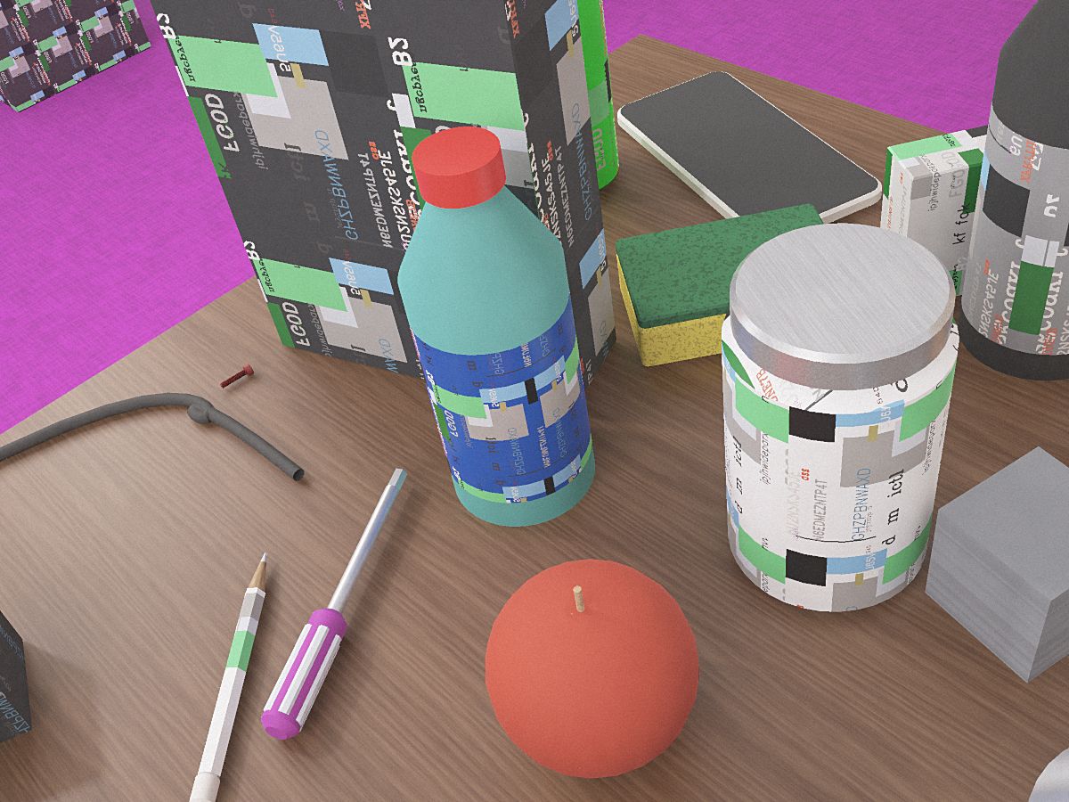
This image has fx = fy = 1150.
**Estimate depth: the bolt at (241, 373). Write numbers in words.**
Five hundred sixty-four millimetres

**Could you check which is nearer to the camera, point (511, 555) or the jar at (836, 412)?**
The jar at (836, 412)

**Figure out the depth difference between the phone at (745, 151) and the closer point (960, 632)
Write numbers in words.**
Two hundred twenty-four millimetres

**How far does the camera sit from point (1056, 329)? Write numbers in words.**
Four hundred seventy-two millimetres

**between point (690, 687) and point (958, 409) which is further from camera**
Point (958, 409)

